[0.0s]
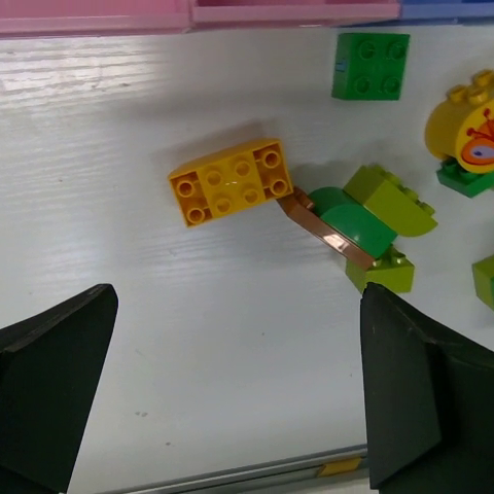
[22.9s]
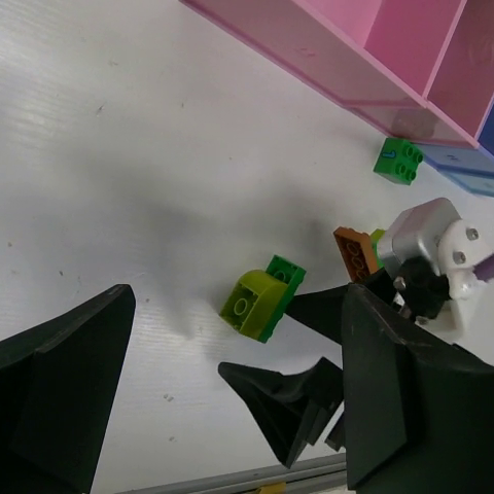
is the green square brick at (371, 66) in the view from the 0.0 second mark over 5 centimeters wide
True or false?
False.

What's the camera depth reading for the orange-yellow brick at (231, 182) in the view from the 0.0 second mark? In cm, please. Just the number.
21.9

